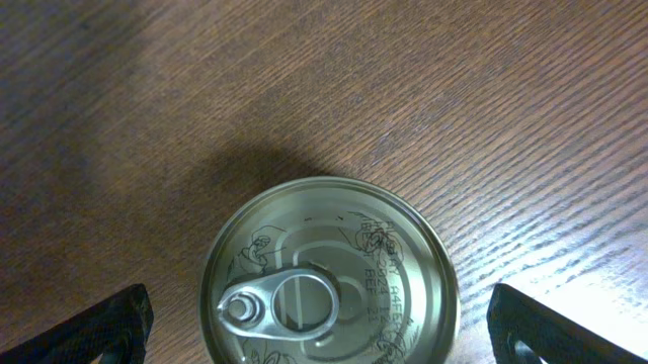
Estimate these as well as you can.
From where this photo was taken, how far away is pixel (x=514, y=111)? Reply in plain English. 129 millimetres, roughly.
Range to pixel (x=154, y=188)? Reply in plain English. Roughly 130 millimetres from the viewpoint.
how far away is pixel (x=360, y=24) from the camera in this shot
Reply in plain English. Roughly 129 millimetres.
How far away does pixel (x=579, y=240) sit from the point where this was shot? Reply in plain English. 129 millimetres or so.
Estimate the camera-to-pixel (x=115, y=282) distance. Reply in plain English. Maybe 130 millimetres.
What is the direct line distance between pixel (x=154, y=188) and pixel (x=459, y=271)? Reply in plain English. 125 millimetres or so.
